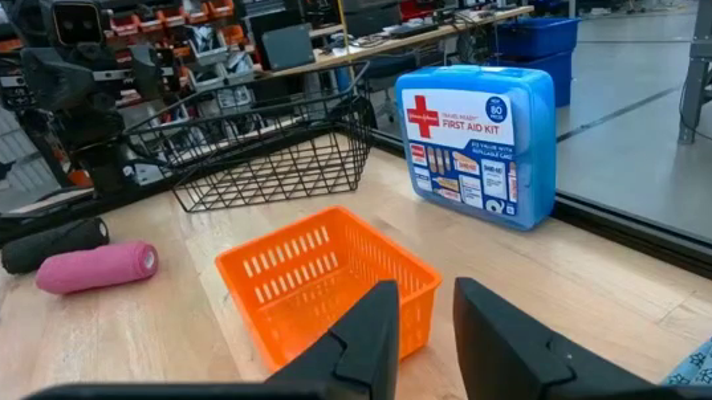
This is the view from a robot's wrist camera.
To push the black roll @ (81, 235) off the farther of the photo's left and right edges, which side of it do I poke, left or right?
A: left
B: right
A
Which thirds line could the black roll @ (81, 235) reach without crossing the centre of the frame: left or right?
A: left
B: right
A
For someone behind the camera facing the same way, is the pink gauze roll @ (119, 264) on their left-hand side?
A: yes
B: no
A
